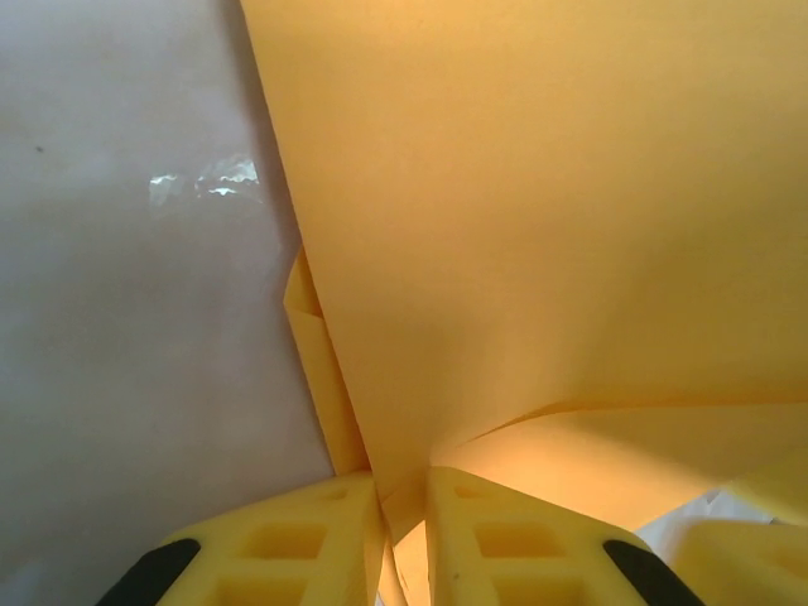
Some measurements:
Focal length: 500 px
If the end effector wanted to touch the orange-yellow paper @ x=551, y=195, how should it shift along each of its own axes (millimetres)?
right 25 mm, then up 53 mm, then forward 13 mm
